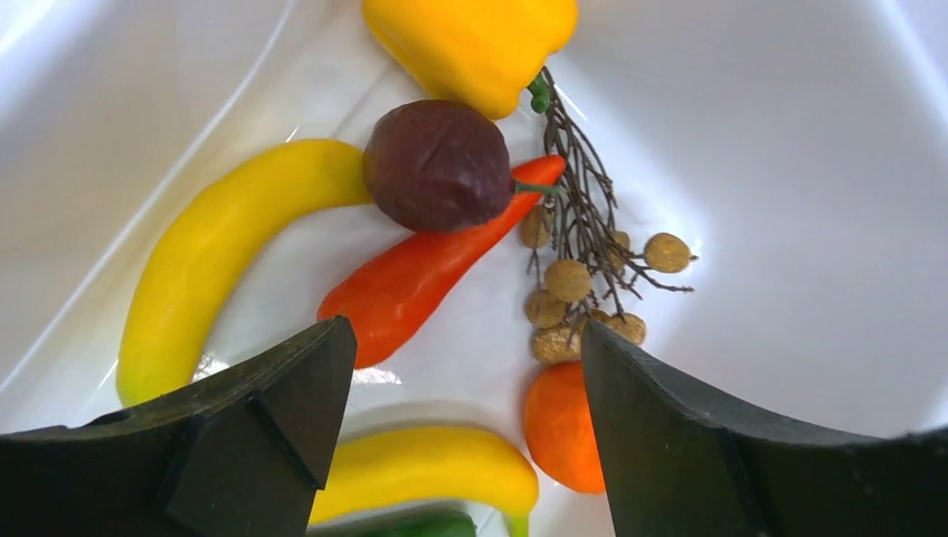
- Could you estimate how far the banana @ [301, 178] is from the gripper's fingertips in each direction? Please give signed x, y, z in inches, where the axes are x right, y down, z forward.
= (-2.7, -2.2, 2.0)
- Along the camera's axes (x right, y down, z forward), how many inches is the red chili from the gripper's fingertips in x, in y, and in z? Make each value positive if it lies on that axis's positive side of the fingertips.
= (-1.4, -0.3, 2.8)
